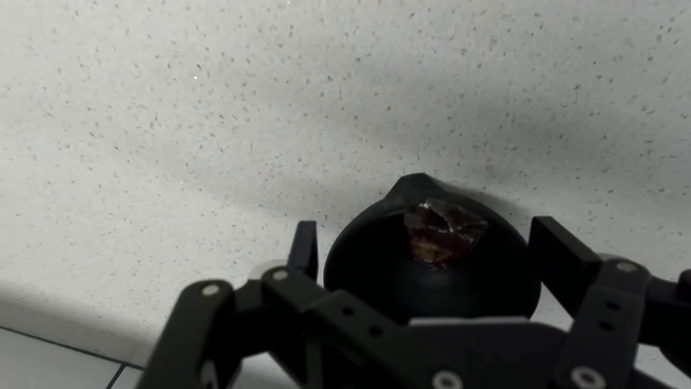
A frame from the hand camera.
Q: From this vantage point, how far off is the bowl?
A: About 0.253 meters
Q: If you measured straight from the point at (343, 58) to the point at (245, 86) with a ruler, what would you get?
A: About 0.063 meters
